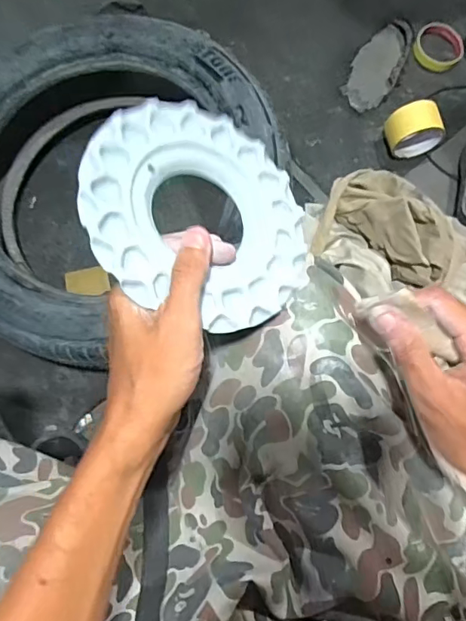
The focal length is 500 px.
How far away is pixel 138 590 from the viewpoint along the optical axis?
412 mm

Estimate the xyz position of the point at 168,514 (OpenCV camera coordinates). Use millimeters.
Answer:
(-61, 192, 471)

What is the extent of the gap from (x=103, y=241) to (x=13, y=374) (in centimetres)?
56.9

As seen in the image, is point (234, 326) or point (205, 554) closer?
point (234, 326)

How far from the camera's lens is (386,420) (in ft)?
1.199

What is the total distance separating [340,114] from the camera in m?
0.868

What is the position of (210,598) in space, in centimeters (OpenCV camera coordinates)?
(-1.7, 21.1, 36.7)

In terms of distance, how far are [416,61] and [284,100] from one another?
0.258 meters

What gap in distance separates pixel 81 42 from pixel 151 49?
11.0 centimetres

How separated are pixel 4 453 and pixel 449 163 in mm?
805

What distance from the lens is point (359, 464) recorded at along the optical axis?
36.0cm

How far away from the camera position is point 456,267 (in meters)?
0.729

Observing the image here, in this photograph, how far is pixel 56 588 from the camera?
26.6cm

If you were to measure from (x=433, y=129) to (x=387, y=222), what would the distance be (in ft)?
0.766

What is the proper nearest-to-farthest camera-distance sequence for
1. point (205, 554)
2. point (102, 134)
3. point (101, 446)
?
1. point (101, 446)
2. point (102, 134)
3. point (205, 554)

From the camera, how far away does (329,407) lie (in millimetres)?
361

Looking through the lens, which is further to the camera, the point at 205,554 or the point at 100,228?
the point at 205,554

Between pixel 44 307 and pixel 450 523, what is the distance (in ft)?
1.706

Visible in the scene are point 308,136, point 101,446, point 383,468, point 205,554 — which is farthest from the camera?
point 308,136

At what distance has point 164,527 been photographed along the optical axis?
0.460 meters

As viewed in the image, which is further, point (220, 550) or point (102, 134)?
point (220, 550)

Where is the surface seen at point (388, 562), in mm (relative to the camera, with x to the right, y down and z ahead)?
(111, 180, 357)

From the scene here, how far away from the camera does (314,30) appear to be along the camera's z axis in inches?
36.28
